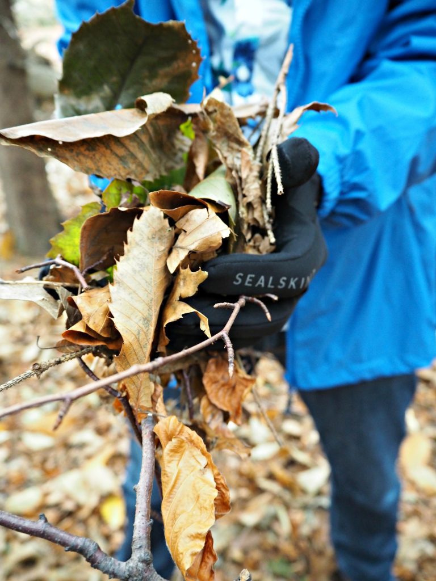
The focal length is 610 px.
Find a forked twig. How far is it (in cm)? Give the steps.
Pixel: (58, 264)
Endpoints: (19, 268), (83, 276)
Size in the image = sqrt((83 - 19)**2 + (276 - 268)**2) = 64 px
Actual size ~ 3.9 cm
Depth = focal length * actual size / size in the image = 610 * 3.9 / 64 = 37.2 cm
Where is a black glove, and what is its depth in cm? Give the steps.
Pixel: (268, 266)
Endpoints: (177, 348), (317, 150)
Size in the image = sqrt((317 - 177)**2 + (348 - 150)**2) = 242 px
Actual size ~ 15.6 cm
Depth = focal length * actual size / size in the image = 610 * 15.6 / 242 = 39.3 cm
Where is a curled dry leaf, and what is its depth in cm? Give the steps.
Pixel: (141, 298)
Endpoints: (134, 409), (149, 207)
Size in the image = sqrt((149 - 134)**2 + (409 - 207)**2) = 203 px
Actual size ~ 11.6 cm
Depth = focal length * actual size / size in the image = 610 * 11.6 / 203 = 34.9 cm
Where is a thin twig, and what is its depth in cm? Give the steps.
Pixel: (145, 493)
Endpoints: (140, 559), (149, 413)
Size in the image = sqrt((149 - 140)**2 + (559 - 413)**2) = 146 px
Actual size ~ 6.8 cm
Depth = focal length * actual size / size in the image = 610 * 6.8 / 146 = 28.4 cm
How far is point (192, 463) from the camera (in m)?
0.317
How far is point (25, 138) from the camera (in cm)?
34.8
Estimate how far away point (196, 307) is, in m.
0.378
